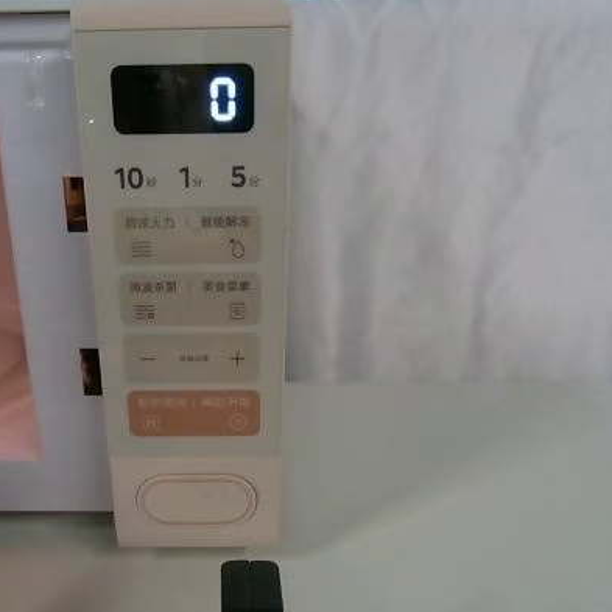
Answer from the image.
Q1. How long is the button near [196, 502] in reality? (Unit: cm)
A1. 5.7 centimeters

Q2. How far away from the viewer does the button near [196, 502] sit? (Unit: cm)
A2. 29.1 centimeters

